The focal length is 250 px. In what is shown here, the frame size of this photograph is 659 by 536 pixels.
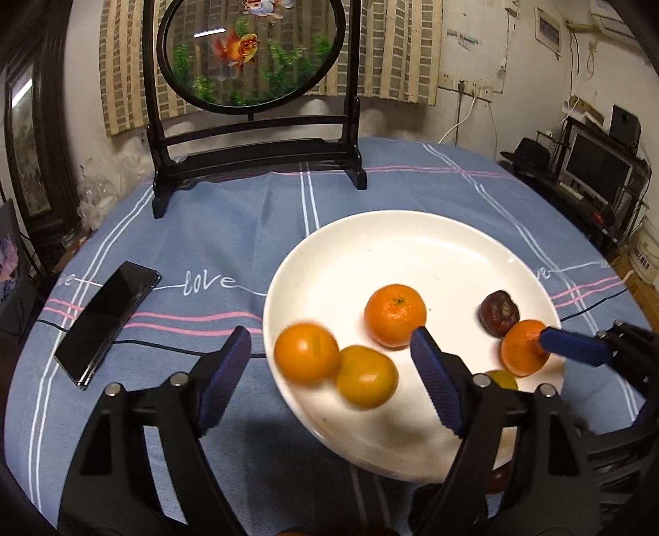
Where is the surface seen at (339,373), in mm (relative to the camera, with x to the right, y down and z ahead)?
(6, 64, 135)

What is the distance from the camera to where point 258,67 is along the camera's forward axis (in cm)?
29.7

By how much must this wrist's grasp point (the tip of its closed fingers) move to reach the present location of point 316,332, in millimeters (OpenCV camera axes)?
(-6, 3, 2)

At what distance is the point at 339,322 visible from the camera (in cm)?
19.5

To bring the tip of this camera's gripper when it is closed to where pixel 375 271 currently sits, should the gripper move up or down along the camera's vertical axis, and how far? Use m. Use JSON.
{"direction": "up", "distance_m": 0.025}

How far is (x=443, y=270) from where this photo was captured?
23.9 centimetres

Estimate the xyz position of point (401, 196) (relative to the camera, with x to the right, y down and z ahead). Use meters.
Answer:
(0.111, -0.100, 0.370)

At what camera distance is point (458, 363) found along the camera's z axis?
81 millimetres

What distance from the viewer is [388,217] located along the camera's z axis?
0.866ft

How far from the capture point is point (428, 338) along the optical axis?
0.327 ft

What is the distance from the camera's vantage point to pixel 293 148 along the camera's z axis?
401mm

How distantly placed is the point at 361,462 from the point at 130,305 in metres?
0.241

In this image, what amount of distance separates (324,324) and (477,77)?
1332mm

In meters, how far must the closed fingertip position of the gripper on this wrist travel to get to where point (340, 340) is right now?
0.059

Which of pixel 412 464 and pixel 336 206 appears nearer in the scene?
pixel 412 464

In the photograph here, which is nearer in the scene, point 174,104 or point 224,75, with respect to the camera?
point 224,75

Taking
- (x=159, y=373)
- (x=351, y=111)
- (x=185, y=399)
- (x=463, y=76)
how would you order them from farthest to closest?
(x=463, y=76) > (x=351, y=111) > (x=159, y=373) > (x=185, y=399)

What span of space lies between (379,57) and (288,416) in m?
1.059

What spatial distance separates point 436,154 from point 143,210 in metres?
0.604

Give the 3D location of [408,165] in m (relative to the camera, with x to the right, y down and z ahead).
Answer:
(0.155, -0.188, 0.453)

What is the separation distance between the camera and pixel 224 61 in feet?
0.902

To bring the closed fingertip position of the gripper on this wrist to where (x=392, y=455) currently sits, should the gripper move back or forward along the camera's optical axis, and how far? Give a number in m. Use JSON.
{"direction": "back", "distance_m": 0.021}

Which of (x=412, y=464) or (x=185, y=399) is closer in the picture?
(x=185, y=399)

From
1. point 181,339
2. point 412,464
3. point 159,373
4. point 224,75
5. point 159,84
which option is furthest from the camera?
point 159,84

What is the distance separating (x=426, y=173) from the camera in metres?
0.428

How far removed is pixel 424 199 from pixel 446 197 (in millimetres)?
42

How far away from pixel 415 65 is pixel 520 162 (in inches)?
26.63
